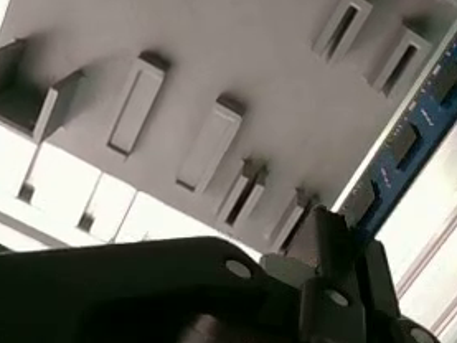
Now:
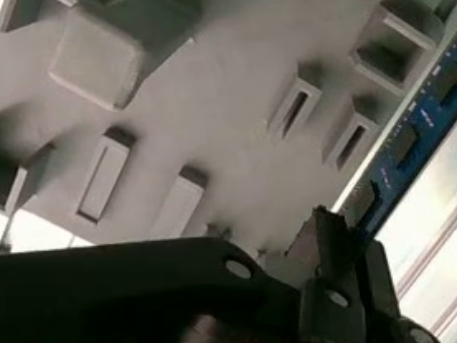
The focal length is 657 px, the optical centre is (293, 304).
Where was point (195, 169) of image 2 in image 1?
[233, 97]
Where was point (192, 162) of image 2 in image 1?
[230, 89]
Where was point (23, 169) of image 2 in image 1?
[54, 90]
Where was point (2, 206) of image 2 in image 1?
[30, 132]
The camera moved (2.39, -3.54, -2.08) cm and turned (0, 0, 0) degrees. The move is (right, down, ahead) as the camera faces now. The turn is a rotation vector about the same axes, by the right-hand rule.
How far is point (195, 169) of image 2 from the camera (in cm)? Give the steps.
Same point in image 1: (233, 97)
Lens distortion: small
Corrected for the turn = (233, 97) rotated by (0, 0, 0) degrees = (233, 97)
Shift in y = 97 - 169 = -72 px
Pixels from centre = 97 - 304 = -207 px
Depth = (focal length * move down - pixels from centre * move ahead) / shift = (657 * (-3.54) - (-207) * (-2.08)) / (-72) = (-2325.78 - 430.56) / (-72) = -2756.34 / (-72) = 38.3 cm
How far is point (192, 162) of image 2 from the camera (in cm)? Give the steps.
Same point in image 1: (230, 89)
Lens distortion: small
Corrected for the turn = (230, 89) rotated by (0, 0, 0) degrees = (230, 89)
Shift in y = 89 - 162 = -73 px
Pixels from centre = 89 - 304 = -215 px
Depth = (focal length * move down - pixels from centre * move ahead) / shift = (657 * (-3.54) - (-215) * (-2.08)) / (-73) = (-2325.78 - 447.2) / (-73) = -2772.98 / (-73) = 38.0 cm
